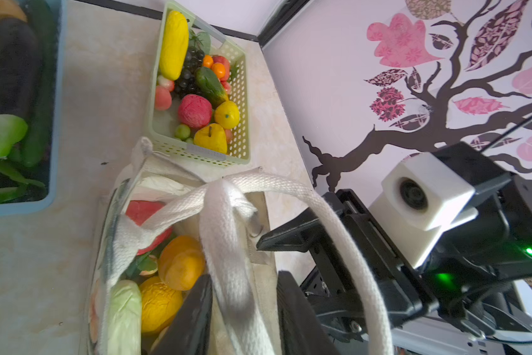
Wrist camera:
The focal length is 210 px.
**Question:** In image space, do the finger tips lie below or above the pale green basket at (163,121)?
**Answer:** below

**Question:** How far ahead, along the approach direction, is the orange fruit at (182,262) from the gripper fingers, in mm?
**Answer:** 136

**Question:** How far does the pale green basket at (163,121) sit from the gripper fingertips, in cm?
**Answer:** 39.6

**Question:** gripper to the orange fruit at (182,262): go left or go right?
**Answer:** left

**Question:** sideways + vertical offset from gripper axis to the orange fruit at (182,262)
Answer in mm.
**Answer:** left 79; down 145

